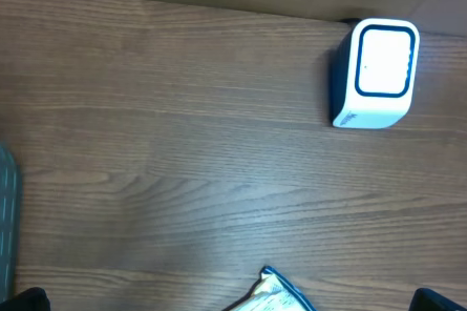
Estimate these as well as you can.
The white barcode scanner located at 374,64 is roughly 10.4 cm across.
As far as I can tell, the white barcode scanner located at 374,64 is 41.8 cm from the camera.
